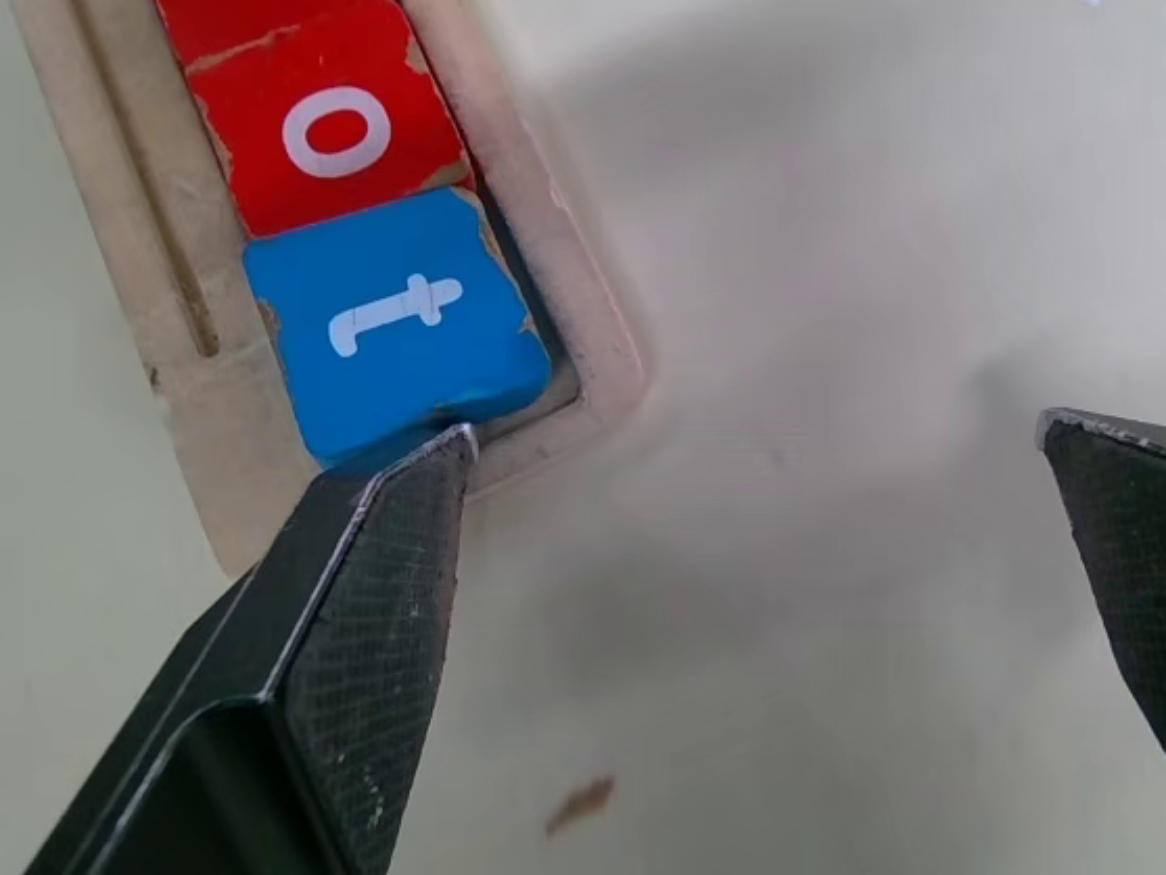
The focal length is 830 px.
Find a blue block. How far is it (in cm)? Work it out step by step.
Position in the image: (398, 312)
Opposite edges: (280, 356), (517, 288)
Apparent size = sqrt((517 - 280)^2 + (356 - 288)^2) = 247 px
Physical size: about 3.1 cm
Depth = focal length * physical size / apparent size = 830 * 3.1 / 247 = 10.4 cm
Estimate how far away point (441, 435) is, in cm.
10.2
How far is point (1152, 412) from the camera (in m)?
0.121
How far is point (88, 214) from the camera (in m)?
0.113
